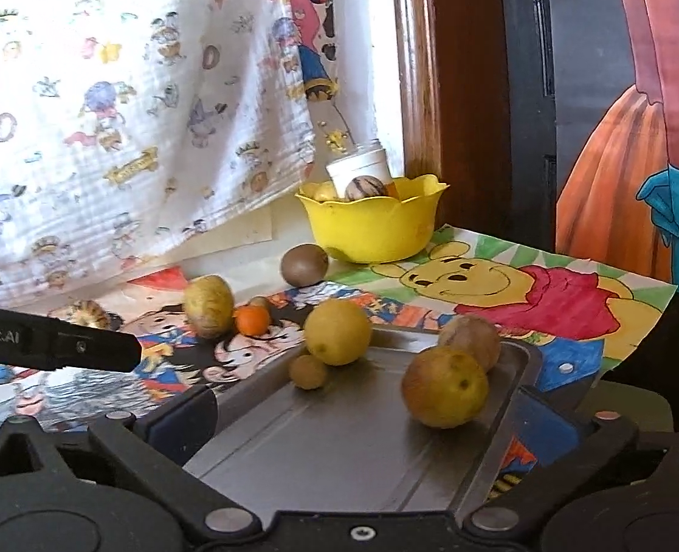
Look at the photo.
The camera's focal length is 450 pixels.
Depth estimate for the spot at pixel column 594, row 48, please.
61.6 cm
How much farther from the viewer is the spot at pixel column 244, row 212 than the spot at pixel column 36, row 198?
19.8 cm
is the spot at pixel column 29, row 211 further away than 67 cm from cam
nope
